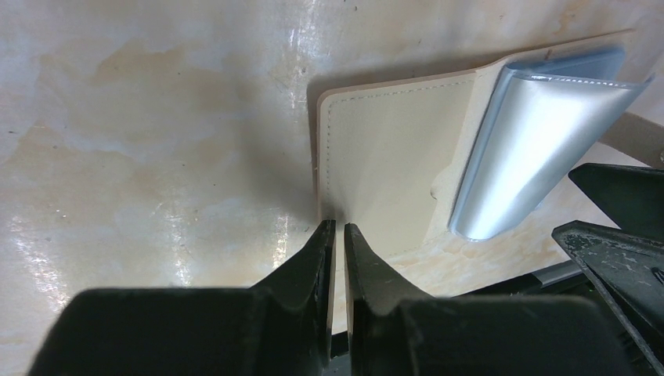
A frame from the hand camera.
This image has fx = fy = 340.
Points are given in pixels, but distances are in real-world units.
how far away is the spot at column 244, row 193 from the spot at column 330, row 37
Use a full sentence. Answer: Going straight from the spot at column 330, row 37 to the spot at column 244, row 193 covers 2.4 in.
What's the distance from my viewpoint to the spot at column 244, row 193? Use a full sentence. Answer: From the lens, the spot at column 244, row 193 is about 4.9 in away.
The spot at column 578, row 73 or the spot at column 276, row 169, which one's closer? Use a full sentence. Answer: Looking at the spot at column 276, row 169 and the spot at column 578, row 73, what sits nearer the lens is the spot at column 276, row 169.
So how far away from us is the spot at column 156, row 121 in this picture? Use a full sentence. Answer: In camera coordinates, the spot at column 156, row 121 has a depth of 3.7 in.
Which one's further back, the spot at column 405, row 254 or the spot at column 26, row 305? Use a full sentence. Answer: Of the two, the spot at column 405, row 254 and the spot at column 26, row 305, the farther is the spot at column 405, row 254.
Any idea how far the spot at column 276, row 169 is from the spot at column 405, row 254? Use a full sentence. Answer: The real-world distance between the spot at column 276, row 169 and the spot at column 405, row 254 is approximately 4.3 in.
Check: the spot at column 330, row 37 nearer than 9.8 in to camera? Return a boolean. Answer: true
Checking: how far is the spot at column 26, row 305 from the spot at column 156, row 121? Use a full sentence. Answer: The spot at column 156, row 121 lies at a distance from the spot at column 26, row 305 of about 3.3 in.
